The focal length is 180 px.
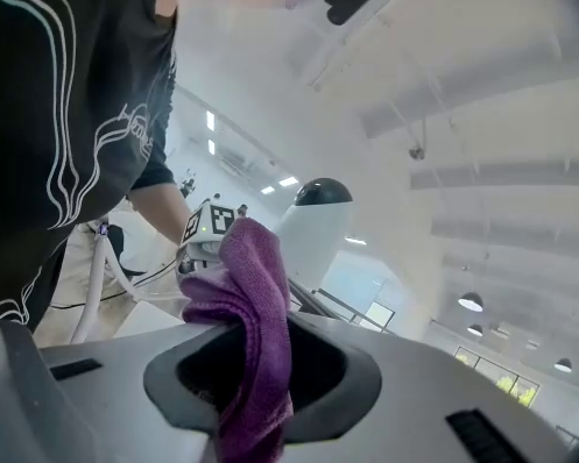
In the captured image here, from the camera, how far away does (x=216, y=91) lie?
2.061 m

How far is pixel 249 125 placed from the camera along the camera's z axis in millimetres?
2331

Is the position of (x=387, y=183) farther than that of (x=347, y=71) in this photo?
Yes

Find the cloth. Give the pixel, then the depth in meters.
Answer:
(255, 351), 0.087 meters

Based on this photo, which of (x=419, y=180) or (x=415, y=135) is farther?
(x=419, y=180)

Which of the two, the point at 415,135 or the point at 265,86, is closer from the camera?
the point at 415,135

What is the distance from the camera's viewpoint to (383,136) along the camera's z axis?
275.4 centimetres

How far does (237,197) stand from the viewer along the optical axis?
675.8 centimetres

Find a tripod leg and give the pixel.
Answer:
(91, 282)

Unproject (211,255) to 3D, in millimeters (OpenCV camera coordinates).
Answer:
(-122, 39, 257)

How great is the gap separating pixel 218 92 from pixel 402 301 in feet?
23.614

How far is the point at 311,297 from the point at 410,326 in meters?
6.184

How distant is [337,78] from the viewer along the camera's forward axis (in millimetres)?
2075

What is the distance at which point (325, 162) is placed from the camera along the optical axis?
284.6cm

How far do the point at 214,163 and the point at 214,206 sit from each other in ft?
23.233

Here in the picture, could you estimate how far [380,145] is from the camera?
9.812 feet

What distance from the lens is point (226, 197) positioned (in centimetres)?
662.9

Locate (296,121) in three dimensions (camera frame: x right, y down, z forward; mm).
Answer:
(147, -1759, 2529)

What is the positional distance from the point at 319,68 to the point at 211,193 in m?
5.779
